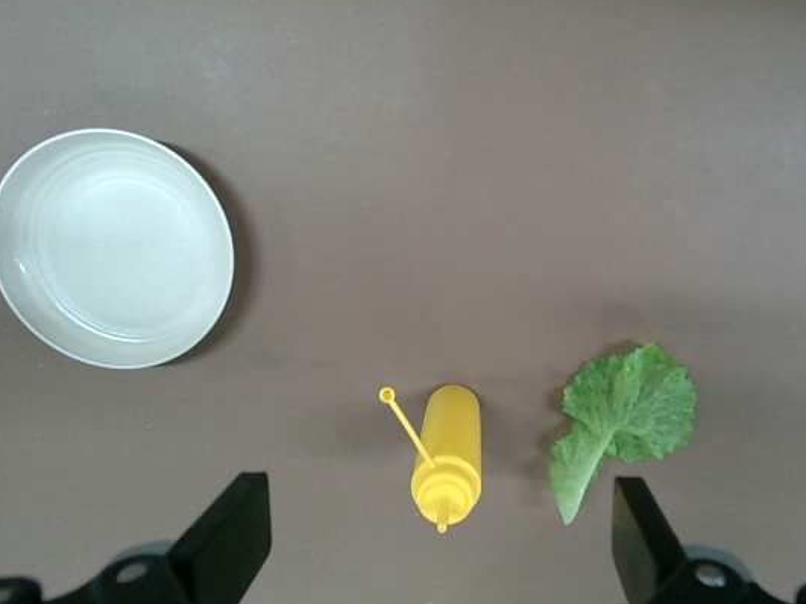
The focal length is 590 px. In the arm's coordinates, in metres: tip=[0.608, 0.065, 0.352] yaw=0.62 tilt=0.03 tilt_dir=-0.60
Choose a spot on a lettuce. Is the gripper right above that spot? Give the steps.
Lettuce: at (632, 407)
Spot straight below the gripper: (463, 286)
Offset right in the image ≈ 0.145 m
Offset up in the image ≈ -0.106 m
Image right, in the arm's axes = (cos(yaw), sin(yaw)) = (cos(0.62), sin(0.62)) = (0.814, 0.581)
Image up, in the arm's axes = (-sin(yaw), cos(yaw)) = (-0.581, 0.814)
Move = offset right × image right + offset up × image up = 0.145 × (0.814, 0.581) + (-0.106) × (-0.581, 0.814) = (0.180, -0.002) m
Goal = tip + move = (0.608, 0.065) + (0.180, -0.002) = (0.788, 0.063) m
Distance to move = √(0.180² + (-0.002)²) = 0.180 m
Lined up (within 0.02 m)? 0.180 ≥ 0.02, so no
